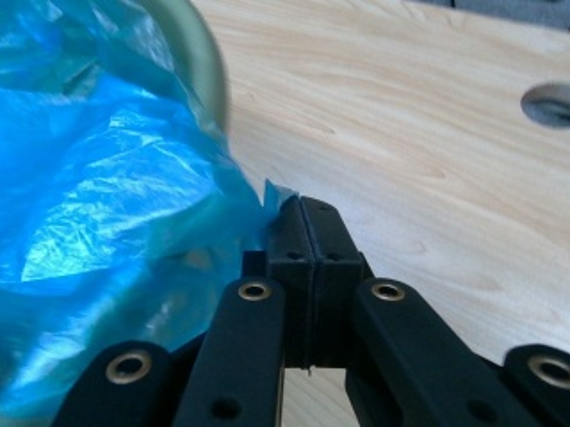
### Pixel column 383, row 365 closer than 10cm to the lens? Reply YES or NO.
YES

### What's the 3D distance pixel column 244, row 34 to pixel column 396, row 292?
~43.3cm

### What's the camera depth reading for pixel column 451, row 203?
~29.1cm

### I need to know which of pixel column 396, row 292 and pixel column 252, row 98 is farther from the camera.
pixel column 252, row 98

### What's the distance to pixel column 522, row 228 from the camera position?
~27.3cm

